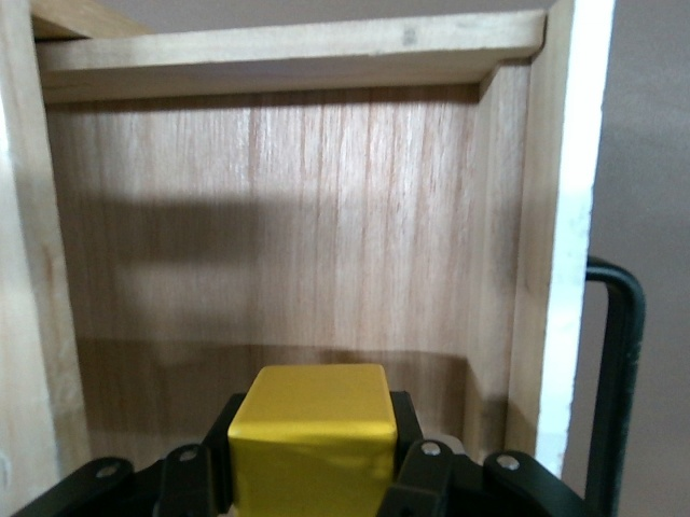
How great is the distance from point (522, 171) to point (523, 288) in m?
0.036

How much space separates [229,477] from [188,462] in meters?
0.019

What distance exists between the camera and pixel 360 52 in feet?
0.385

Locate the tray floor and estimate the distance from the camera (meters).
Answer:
(302,227), 0.169 meters

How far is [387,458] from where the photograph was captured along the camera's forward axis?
11.5 cm

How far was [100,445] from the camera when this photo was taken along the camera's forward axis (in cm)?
20.4

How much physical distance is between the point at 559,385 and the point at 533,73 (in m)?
0.088

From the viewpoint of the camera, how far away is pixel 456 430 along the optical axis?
0.588 feet

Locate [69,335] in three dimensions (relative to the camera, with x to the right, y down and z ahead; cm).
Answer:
(-8.2, 2.2, 12.2)

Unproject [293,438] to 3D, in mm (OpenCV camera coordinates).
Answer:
(-15, 50, 116)

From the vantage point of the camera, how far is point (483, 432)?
0.152 meters

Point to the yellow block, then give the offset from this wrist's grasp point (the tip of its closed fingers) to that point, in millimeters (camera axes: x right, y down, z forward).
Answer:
[314,442], offset (2, -9, -48)

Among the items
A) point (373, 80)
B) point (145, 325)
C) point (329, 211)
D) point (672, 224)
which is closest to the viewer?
point (373, 80)

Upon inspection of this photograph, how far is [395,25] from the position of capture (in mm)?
115

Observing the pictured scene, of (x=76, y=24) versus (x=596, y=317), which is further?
(x=596, y=317)

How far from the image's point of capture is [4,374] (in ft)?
0.388

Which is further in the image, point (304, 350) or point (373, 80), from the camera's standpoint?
point (304, 350)

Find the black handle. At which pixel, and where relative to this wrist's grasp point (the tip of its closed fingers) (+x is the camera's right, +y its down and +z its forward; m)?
[617,366], offset (0.106, -0.022, -0.018)

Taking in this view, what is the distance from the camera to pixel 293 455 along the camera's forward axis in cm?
11.7

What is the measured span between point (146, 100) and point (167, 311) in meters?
0.089
